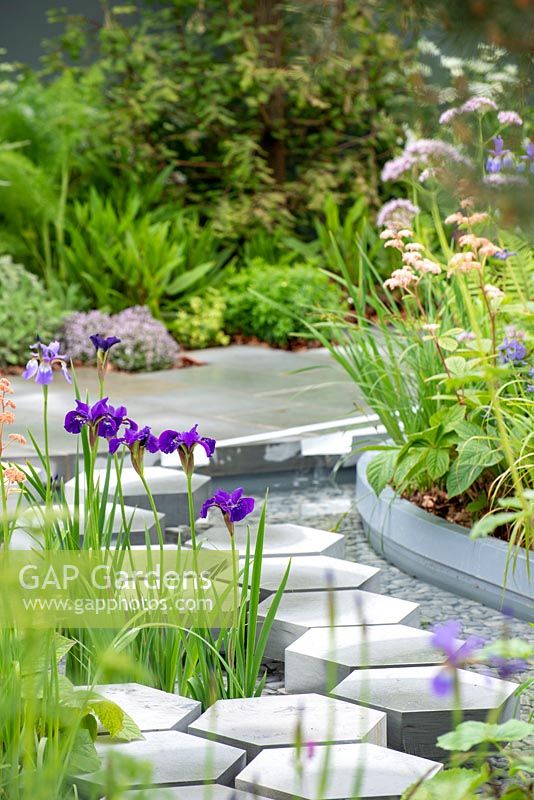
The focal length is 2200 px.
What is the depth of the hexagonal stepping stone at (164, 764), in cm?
428.1
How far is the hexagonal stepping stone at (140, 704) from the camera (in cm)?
474.6
